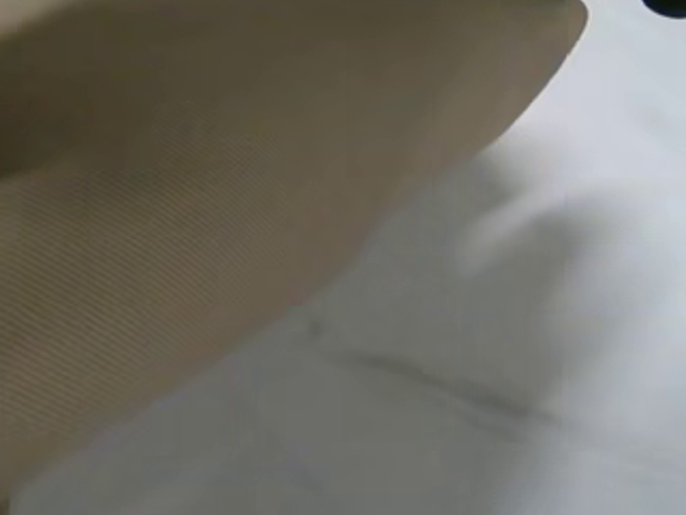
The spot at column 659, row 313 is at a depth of 19.7 centimeters.
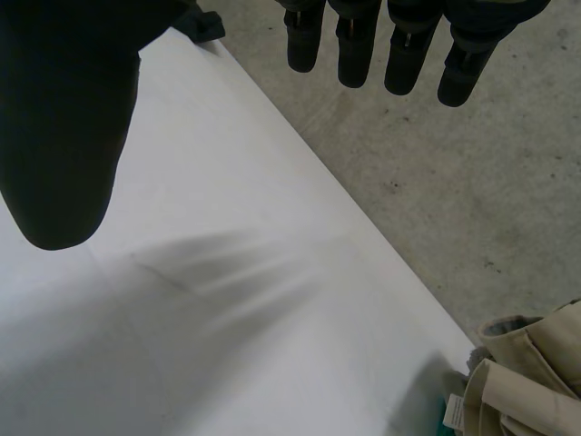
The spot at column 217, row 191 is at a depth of 34.0 centimeters.
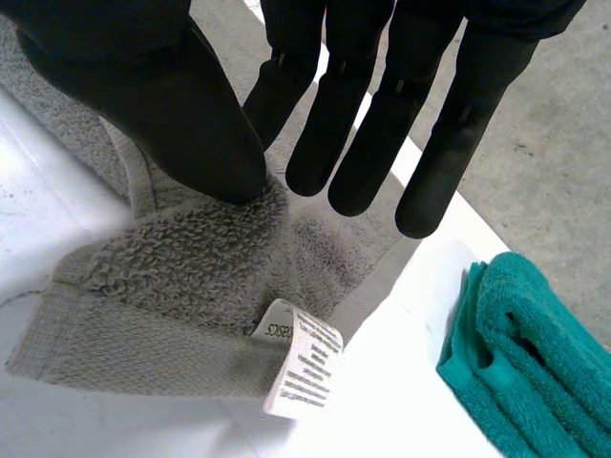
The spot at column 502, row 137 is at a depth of 54.7 centimeters.
